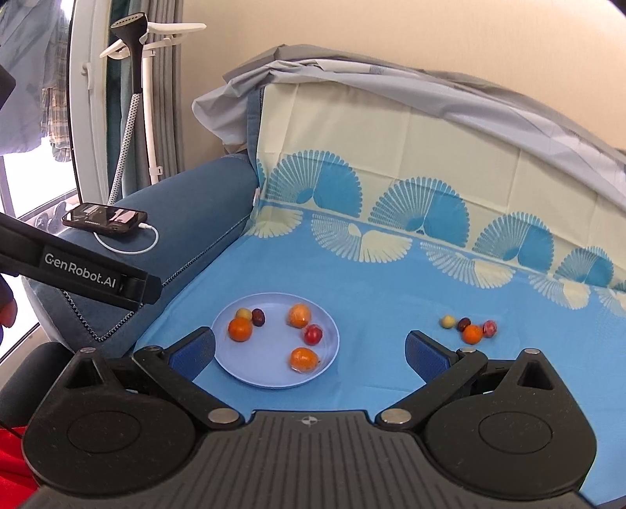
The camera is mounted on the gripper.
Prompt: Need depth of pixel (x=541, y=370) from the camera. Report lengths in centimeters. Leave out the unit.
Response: 6.7

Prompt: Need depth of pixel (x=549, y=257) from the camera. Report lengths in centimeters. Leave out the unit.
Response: 65.2

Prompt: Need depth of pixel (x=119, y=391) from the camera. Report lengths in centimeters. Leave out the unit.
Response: 5.8

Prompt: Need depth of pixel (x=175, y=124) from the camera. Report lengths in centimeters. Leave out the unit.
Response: 100.2

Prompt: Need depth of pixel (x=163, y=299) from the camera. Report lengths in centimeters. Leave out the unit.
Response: 47.3

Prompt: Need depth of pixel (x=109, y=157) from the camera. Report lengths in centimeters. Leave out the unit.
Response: 83.8

